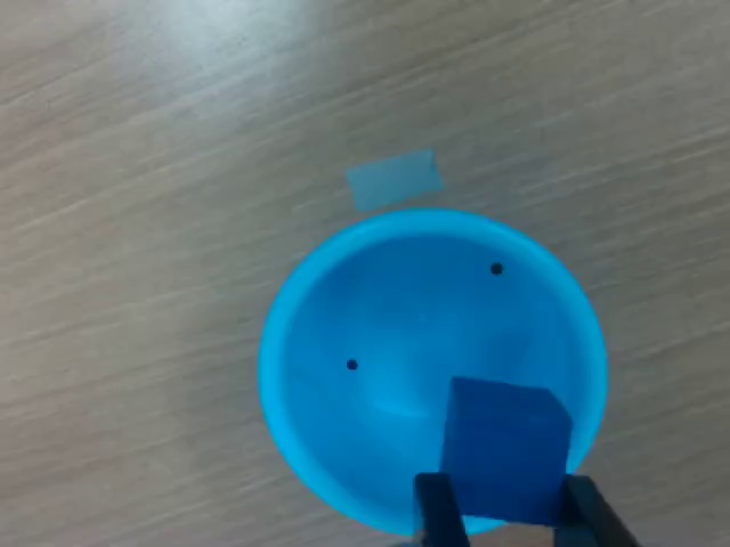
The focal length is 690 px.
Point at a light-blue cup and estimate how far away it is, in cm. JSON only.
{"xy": [376, 331], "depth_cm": 27.1}
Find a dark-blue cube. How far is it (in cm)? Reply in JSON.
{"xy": [504, 452], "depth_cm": 15.6}
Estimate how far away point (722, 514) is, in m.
0.28
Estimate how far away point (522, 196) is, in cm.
26.1
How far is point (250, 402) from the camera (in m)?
0.29
